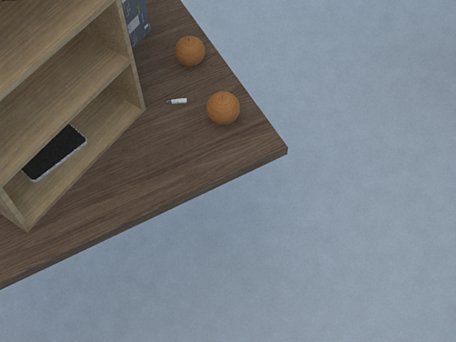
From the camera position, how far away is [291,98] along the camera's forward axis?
2.470m

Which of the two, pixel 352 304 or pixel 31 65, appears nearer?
pixel 31 65

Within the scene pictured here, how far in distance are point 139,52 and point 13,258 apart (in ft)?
1.877

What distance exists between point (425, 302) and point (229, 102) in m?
1.202

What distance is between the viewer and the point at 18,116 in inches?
41.43

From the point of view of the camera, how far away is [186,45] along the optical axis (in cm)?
129.0

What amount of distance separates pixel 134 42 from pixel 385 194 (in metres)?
1.255

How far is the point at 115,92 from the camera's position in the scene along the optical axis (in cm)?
127.9

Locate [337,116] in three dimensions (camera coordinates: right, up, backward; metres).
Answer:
(0.469, 0.234, -2.413)

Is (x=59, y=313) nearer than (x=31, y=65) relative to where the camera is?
No

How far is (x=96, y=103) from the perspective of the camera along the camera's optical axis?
1271mm

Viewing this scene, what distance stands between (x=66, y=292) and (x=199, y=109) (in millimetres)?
1073

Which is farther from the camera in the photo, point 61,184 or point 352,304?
point 352,304

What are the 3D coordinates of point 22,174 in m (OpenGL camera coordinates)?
(-0.429, -0.008, -1.174)

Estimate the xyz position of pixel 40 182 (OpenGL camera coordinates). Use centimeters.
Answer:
(-38.8, -2.3, -116.4)

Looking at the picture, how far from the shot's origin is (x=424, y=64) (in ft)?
8.401

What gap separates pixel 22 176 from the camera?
1172 mm

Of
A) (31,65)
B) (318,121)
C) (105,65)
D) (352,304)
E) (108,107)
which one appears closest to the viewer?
(31,65)

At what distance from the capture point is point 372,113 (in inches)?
95.17

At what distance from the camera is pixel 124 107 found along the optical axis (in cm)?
126.3

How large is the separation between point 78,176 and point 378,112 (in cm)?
159.7

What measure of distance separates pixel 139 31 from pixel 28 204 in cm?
50.1

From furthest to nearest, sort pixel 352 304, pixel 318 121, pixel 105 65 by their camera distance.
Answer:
pixel 318 121, pixel 352 304, pixel 105 65
